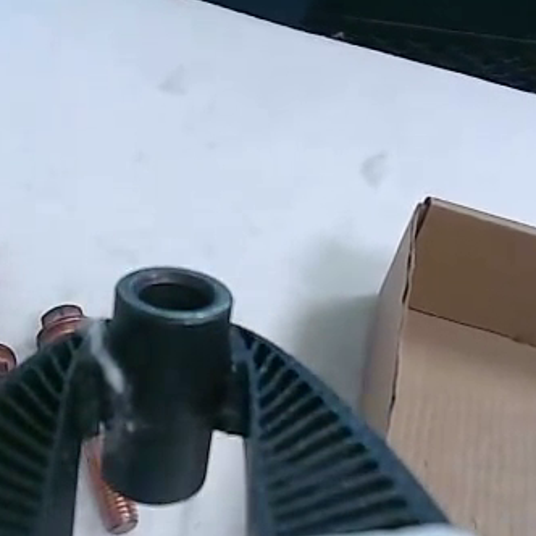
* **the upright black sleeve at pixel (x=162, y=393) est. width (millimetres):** 20
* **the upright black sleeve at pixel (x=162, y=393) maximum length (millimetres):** 41
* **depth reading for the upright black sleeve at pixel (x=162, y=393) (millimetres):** 115
